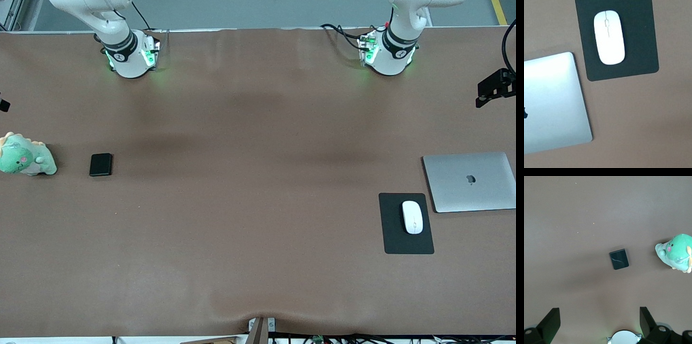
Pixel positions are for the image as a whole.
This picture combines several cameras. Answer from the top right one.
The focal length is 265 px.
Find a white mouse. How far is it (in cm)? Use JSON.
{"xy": [610, 37], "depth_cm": 56.5}
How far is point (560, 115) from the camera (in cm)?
61.7
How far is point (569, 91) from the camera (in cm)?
60.3
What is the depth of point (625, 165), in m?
0.650
